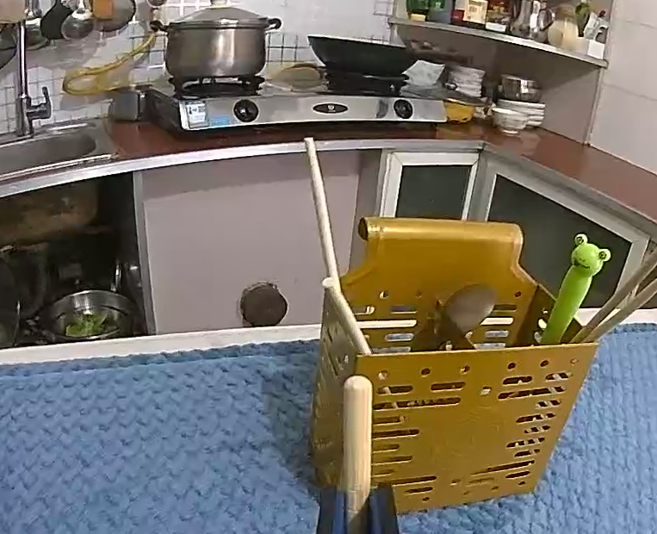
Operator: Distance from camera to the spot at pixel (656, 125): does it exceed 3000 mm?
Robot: no
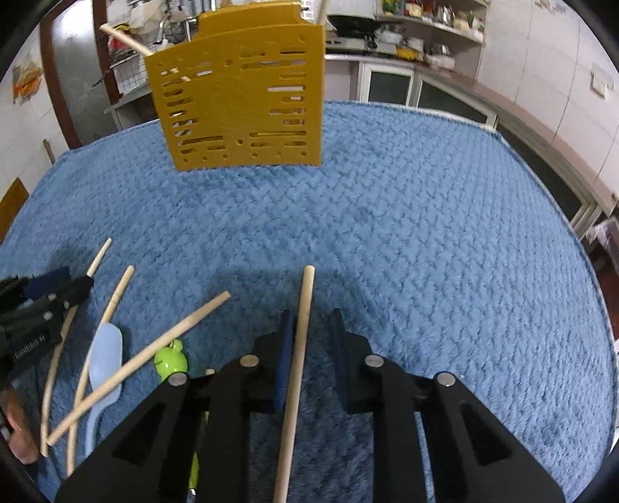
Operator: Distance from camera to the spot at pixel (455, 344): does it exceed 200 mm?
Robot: no
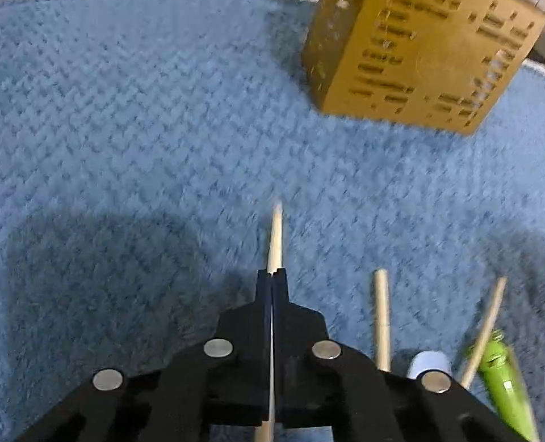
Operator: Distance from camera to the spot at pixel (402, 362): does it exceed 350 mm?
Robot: no
